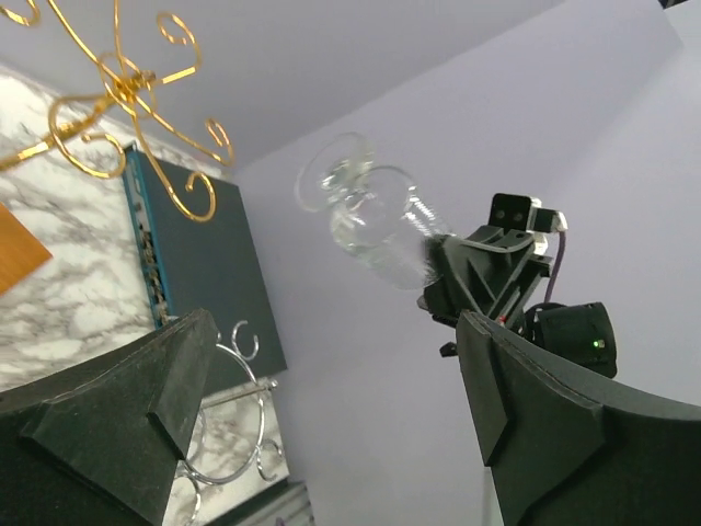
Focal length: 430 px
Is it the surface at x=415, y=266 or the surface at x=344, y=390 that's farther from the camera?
surface at x=344, y=390

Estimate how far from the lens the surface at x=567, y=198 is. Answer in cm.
76

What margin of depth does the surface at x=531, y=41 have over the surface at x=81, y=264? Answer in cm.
20

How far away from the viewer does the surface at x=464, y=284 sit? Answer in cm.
32

